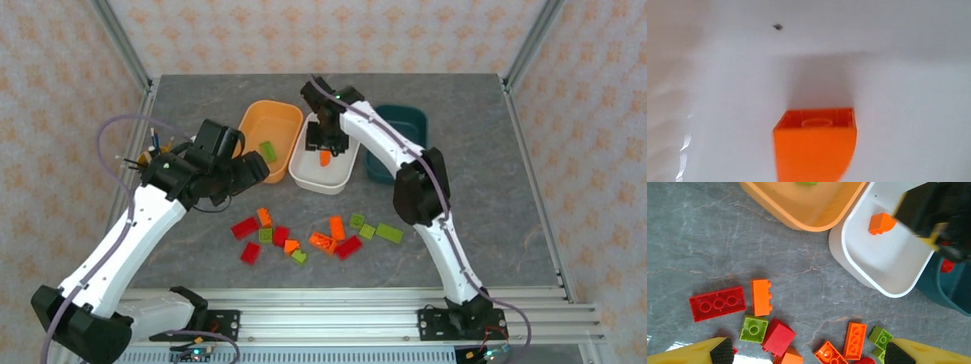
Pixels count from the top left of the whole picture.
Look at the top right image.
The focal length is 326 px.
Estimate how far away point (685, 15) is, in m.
0.129
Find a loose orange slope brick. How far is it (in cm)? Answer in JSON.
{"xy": [815, 154], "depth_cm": 11.9}
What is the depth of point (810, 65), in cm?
14.5
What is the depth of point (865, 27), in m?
0.137
